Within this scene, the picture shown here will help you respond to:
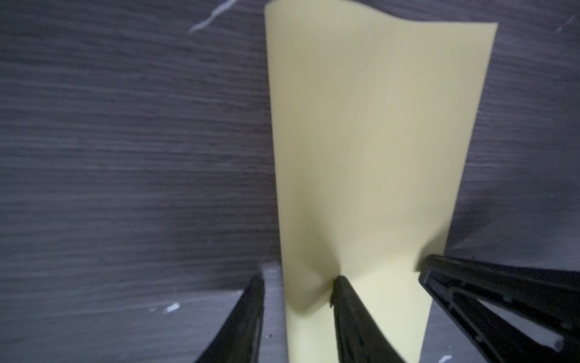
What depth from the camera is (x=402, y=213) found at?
0.323ft

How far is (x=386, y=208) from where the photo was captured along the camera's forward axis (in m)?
0.096

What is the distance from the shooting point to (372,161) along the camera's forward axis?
0.285 ft

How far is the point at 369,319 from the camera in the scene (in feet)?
0.224

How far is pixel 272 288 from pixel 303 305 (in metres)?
0.018

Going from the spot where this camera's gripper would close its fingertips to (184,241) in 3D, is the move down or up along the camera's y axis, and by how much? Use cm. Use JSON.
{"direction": "up", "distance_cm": 2.5}

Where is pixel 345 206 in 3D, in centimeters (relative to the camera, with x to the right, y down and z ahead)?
(2.3, 1.3, 9.1)

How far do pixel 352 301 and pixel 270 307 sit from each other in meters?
0.048

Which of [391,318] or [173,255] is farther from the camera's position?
[391,318]

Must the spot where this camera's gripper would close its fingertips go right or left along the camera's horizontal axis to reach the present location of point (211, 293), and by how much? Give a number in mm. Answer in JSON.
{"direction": "left", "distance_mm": 38}

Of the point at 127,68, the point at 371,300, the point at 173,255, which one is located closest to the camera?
the point at 127,68

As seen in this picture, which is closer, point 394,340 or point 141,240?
point 141,240

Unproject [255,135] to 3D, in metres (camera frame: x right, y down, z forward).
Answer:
(-0.015, -0.014, 0.076)

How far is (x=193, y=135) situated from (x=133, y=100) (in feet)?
0.066

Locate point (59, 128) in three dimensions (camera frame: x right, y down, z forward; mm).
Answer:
(-75, -14, 64)

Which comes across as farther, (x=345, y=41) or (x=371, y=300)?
(x=371, y=300)

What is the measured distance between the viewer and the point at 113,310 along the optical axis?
8.8 cm

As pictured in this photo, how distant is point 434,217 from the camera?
104 mm

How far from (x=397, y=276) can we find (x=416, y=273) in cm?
1.2

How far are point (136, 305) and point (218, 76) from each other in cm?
9.8

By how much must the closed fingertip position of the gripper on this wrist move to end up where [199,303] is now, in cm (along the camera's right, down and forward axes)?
(-4.4, 0.6, 0.1)

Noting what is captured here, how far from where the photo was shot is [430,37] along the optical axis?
0.249ft

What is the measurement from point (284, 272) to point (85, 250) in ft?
0.262

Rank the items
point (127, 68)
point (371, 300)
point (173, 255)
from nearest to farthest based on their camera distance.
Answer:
1. point (127, 68)
2. point (173, 255)
3. point (371, 300)

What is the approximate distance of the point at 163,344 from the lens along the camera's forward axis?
9.9 centimetres

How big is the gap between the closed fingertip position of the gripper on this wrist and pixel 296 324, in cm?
2.6

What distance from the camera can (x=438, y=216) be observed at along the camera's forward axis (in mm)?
104
